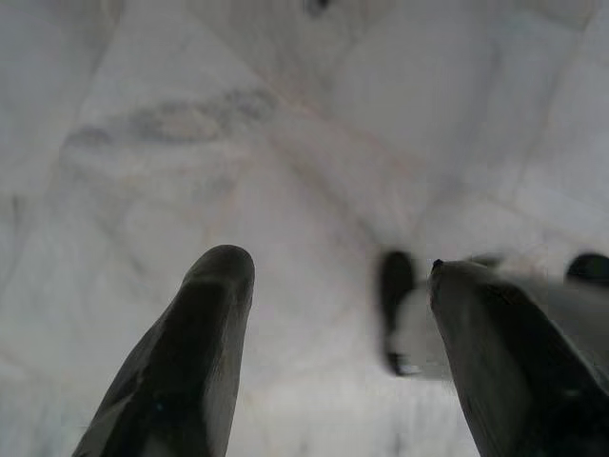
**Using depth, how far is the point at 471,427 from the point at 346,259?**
0.571m

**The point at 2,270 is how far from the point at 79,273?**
0.153m

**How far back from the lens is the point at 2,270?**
0.709m

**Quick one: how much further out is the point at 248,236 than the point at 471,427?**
0.585m

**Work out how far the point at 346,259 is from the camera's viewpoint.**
0.648m

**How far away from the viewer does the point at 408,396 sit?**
0.644m

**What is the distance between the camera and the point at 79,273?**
0.693m

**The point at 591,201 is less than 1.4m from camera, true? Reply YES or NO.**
YES

